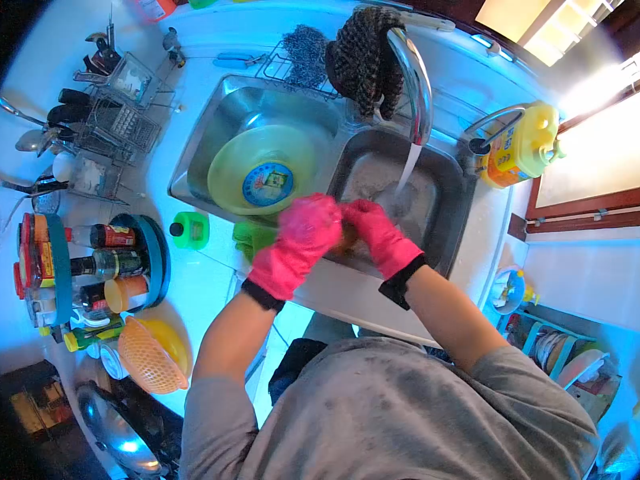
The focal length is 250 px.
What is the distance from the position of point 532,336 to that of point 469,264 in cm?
95.0

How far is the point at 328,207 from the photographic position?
0.360 metres

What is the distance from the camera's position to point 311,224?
35.2cm

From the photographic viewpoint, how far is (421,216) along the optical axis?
0.660m

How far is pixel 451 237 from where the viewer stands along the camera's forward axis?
51.4cm

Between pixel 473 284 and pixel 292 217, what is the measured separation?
1.360 ft

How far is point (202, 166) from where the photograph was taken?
0.611m

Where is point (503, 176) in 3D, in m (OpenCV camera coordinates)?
(0.363, -0.126, 0.377)

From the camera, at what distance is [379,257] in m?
0.388

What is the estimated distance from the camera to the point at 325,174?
0.559 metres

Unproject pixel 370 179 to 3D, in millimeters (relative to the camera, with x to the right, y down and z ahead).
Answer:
(139, -171, 666)

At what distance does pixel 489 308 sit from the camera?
96.9cm

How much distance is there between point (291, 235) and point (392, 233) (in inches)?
6.43

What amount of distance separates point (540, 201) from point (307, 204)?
159.0cm

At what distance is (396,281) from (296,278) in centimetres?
16.1

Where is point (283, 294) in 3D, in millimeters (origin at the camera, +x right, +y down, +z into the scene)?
(-52, 76, 336)

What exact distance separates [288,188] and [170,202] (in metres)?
0.339

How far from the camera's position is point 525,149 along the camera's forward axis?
0.937 ft
